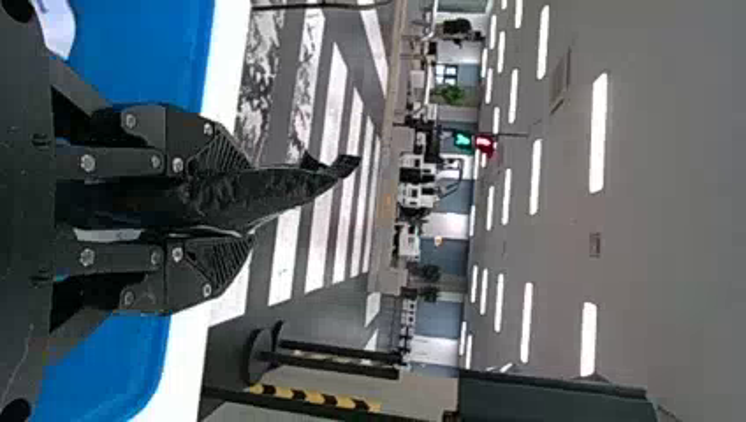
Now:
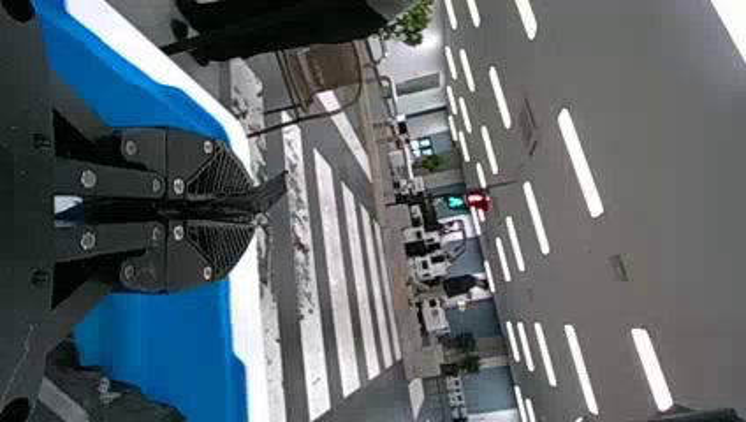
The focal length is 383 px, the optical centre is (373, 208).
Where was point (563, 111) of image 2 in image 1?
[602, 76]
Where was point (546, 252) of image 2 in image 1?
[533, 212]
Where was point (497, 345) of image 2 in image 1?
[458, 283]
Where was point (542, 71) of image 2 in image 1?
[598, 25]
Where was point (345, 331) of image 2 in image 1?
[321, 233]
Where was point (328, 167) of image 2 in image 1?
[343, 68]
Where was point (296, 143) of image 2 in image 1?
[317, 31]
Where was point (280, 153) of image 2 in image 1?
[297, 38]
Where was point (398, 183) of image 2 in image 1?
[411, 105]
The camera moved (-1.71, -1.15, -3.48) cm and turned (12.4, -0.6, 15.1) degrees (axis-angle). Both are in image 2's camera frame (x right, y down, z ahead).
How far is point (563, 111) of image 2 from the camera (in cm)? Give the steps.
In image 1: (602, 76)
Lens distortion: small
With the camera's turn undone = (602, 76) rotated by (-12.4, 0.6, -15.1) degrees = (563, 111)
Disparity in x = 563 - 563 = 0 px, too small to triangulate
Depth ≈ 425.9 cm
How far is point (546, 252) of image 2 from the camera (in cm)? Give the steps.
In image 1: (533, 212)
Lens distortion: small
With the camera's turn undone = (533, 212) rotated by (-12.4, 0.6, -15.1) degrees = (546, 252)
Disparity in x = 546 - 546 = 0 px, too small to triangulate
Depth ≈ 614.7 cm
